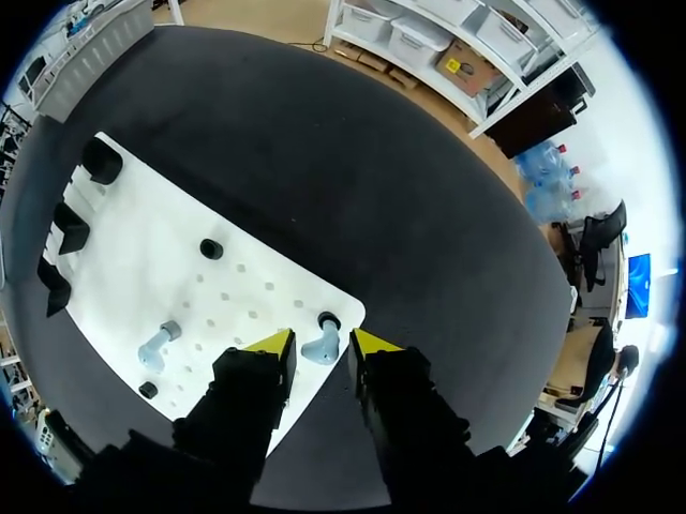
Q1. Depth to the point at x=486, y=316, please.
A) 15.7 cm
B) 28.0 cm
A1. A

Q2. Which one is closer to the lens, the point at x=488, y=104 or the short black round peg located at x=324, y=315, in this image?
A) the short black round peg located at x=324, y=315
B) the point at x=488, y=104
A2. A

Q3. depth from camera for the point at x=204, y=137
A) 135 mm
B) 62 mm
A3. A

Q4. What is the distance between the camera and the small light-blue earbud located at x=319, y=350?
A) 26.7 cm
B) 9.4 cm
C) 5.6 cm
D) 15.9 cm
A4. B

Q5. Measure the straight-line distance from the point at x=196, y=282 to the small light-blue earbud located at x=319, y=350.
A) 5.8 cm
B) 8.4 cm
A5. B

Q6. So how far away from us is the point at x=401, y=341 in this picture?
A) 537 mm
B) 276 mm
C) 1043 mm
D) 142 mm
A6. D

